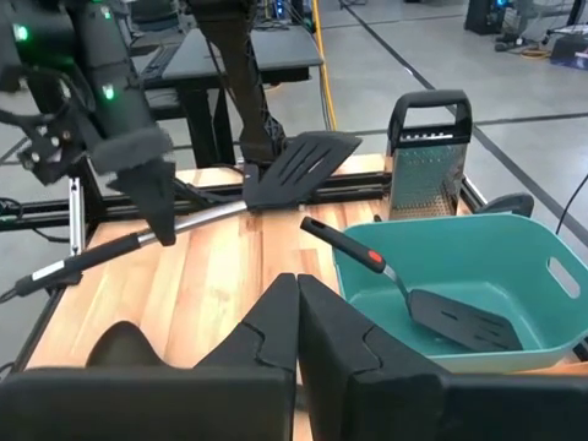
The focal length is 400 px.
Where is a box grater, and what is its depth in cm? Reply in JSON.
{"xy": [426, 147], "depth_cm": 59.3}
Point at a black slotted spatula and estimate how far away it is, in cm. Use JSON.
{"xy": [472, 326], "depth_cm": 50.4}
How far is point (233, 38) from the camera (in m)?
0.548
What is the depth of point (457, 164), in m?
0.612
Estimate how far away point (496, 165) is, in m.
2.456
